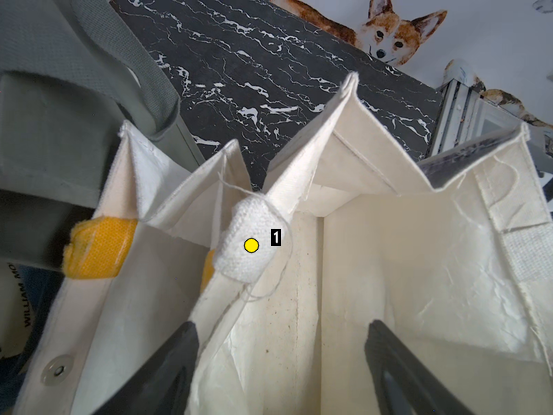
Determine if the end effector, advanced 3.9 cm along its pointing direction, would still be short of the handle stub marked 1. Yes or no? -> No
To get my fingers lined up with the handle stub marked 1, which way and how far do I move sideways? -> 1.6 cm left
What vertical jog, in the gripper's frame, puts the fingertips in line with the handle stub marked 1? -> 2.3 cm up
